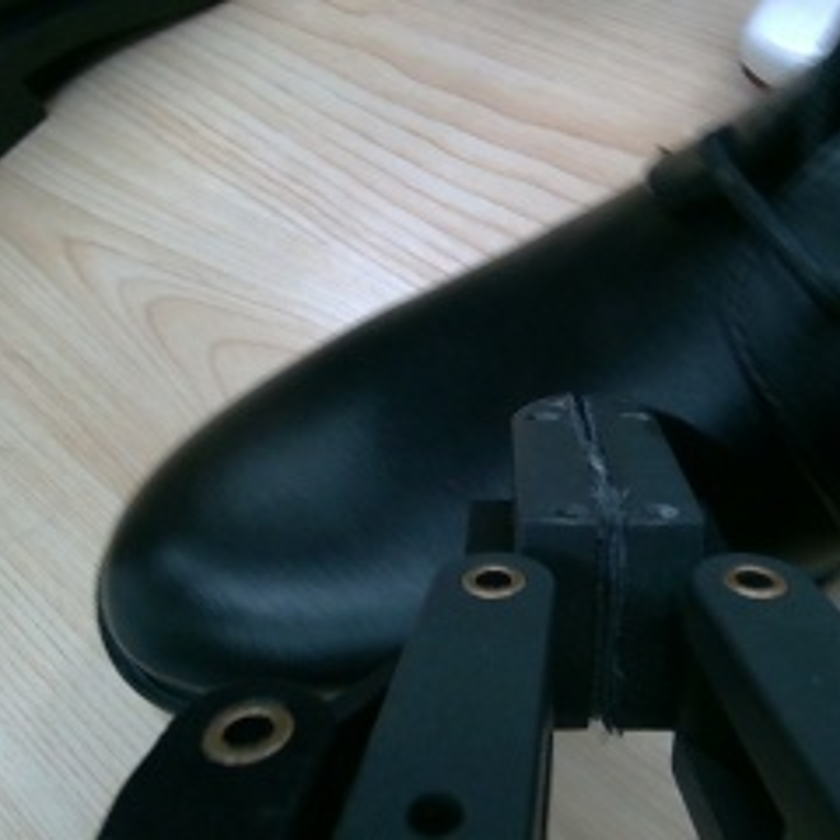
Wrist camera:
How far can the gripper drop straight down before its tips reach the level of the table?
About 62 millimetres
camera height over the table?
About 165 millimetres
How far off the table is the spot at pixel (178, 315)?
About 0 millimetres
